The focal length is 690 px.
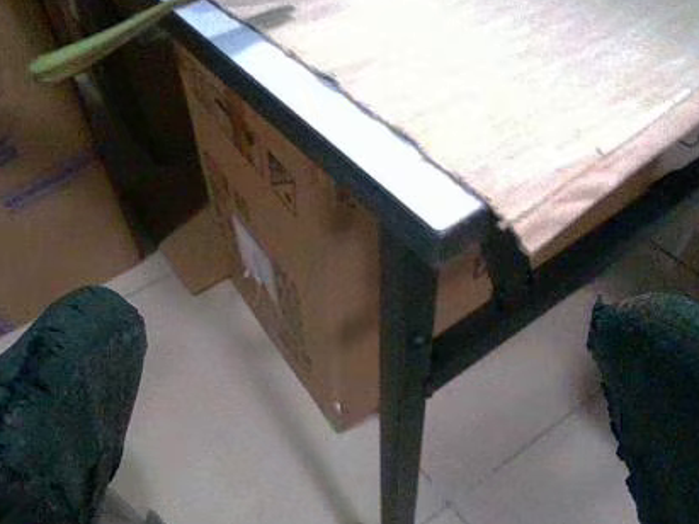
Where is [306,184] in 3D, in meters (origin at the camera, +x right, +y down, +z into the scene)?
(-0.038, -0.067, 0.606)

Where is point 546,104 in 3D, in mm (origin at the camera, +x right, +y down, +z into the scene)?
(89, -71, 318)

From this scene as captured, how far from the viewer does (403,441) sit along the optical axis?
50.2 centimetres

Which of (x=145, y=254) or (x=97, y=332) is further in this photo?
(x=145, y=254)

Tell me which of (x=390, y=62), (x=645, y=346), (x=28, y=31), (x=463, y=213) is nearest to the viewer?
(x=645, y=346)

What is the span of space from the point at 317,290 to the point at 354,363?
144 mm

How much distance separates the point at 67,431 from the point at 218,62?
0.33m

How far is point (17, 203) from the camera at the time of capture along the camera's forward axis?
93.5 cm

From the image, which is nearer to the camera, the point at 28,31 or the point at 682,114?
the point at 682,114

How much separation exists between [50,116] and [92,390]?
0.91 meters

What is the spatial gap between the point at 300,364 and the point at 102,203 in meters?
0.39

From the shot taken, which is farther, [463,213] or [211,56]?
[211,56]

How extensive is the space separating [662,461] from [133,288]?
3.458 ft

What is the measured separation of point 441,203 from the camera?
284 millimetres

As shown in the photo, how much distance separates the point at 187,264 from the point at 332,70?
0.79 m

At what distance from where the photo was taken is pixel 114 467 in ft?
0.29

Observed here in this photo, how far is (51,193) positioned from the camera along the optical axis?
0.96 meters

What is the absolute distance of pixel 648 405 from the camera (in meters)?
0.09

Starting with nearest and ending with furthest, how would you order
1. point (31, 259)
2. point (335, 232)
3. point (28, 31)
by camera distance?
point (335, 232), point (28, 31), point (31, 259)

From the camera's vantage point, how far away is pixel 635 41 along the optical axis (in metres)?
0.34

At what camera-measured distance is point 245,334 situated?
38.93 inches

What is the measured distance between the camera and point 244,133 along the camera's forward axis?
27.86 inches

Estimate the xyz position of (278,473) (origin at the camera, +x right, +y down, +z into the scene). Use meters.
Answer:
(-0.091, 0.268, 0.865)
